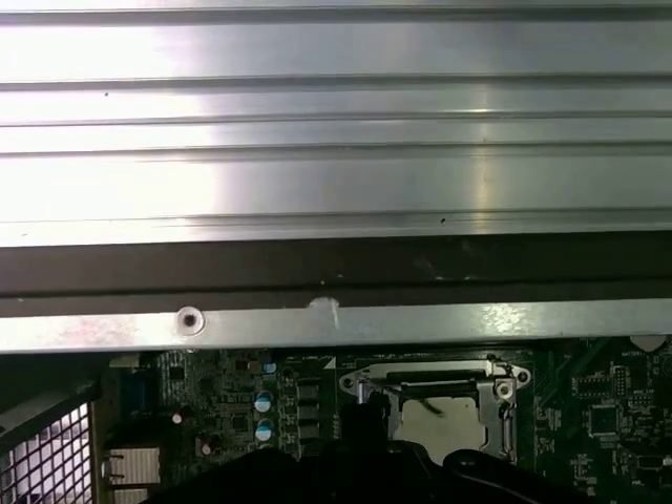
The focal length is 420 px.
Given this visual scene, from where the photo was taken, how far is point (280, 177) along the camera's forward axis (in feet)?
0.797

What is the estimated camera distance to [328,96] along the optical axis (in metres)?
0.237

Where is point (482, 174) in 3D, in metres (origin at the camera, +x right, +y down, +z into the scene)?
(0.088, -0.049, 0.246)

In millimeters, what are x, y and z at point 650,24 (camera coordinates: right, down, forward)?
(181, -134, 236)

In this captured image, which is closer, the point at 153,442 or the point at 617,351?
the point at 153,442

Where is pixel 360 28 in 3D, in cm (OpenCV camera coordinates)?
(1.5, -13.0, 23.4)

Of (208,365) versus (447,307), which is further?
(208,365)

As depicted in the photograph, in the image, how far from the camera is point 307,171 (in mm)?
243

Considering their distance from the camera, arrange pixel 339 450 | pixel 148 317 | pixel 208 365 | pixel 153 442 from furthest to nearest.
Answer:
pixel 208 365
pixel 153 442
pixel 339 450
pixel 148 317

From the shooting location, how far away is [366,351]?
223 mm

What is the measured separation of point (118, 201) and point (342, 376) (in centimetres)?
16.1

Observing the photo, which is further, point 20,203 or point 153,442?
point 20,203

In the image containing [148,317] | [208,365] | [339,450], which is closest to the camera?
[148,317]

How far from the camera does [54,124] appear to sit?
0.760 ft

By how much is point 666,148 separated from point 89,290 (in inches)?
12.08

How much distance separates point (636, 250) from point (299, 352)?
0.173m

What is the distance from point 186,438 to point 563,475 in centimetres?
20.7

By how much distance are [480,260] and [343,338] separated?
0.027 meters

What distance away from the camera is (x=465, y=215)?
249 millimetres

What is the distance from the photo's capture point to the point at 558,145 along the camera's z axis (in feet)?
0.806

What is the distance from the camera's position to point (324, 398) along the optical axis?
0.733 feet

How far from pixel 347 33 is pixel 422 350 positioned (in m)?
0.182

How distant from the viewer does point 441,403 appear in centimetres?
21.6
